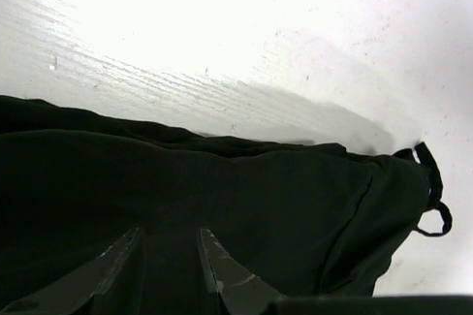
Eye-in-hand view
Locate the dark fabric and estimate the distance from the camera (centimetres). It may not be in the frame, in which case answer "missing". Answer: (71, 180), 17.3 cm
